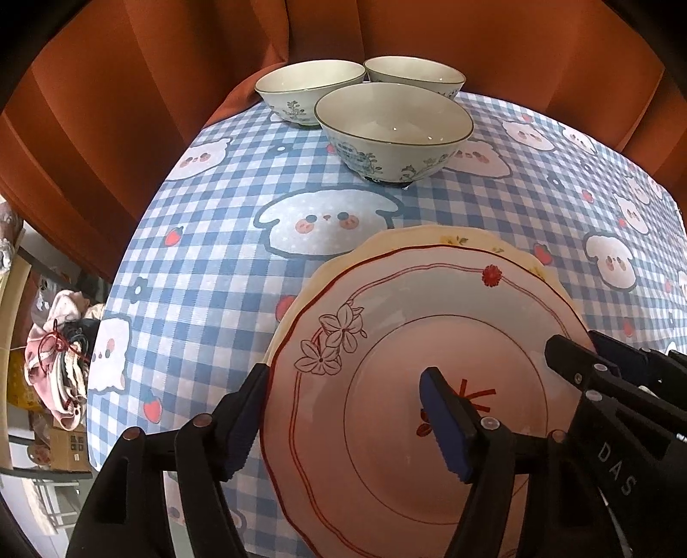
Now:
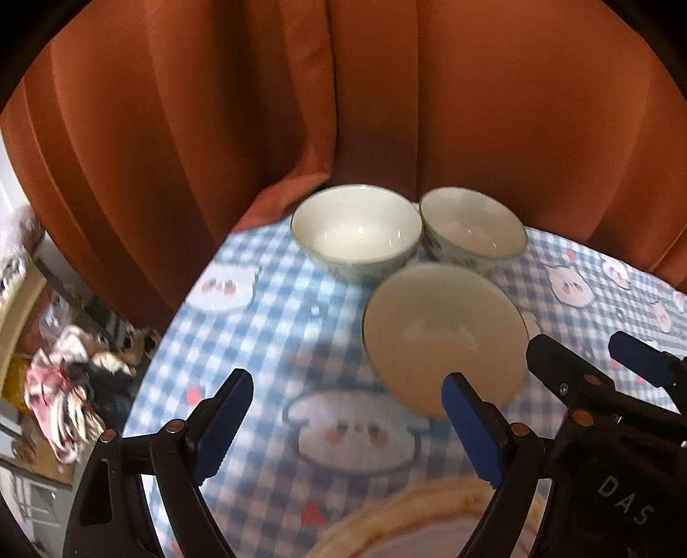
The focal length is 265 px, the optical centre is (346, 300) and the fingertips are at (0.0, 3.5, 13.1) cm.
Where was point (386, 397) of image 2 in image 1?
[352, 191]
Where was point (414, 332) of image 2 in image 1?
[367, 130]
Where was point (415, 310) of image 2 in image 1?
[365, 113]
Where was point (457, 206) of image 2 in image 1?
[401, 65]
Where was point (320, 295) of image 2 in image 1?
[285, 139]
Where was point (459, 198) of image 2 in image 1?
[402, 59]
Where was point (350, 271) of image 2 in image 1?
[307, 102]
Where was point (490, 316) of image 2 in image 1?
[433, 111]
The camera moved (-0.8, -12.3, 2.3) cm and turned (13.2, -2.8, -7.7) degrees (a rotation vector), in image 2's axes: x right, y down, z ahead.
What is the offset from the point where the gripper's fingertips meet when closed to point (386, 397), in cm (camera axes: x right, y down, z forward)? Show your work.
Same point in image 1: (352, 191)
Lens distortion: too large to triangulate
Depth: about 21.2 cm
Right of the camera: about 3.4 cm
Down from the camera: about 8.2 cm
From the fingertips = (right, down, depth) - fingertips = (3.4, 8.2, 21.2) - (0.0, 3.5, 13.1) = (3.4, 4.7, 8.1) cm
Would closing now pinch that exact spot? no
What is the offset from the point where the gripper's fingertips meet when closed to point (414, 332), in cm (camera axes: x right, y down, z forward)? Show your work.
Same point in image 1: (367, 130)
Lens distortion: too large to triangulate
Depth: about 20.7 cm
Right of the camera: about 5.5 cm
Down from the camera: about 2.6 cm
From the fingertips = (right, down, depth) - fingertips = (5.5, 2.6, 20.7) - (0.0, 3.5, 13.1) = (5.5, -0.9, 7.6) cm
Would closing now pinch that exact spot? no
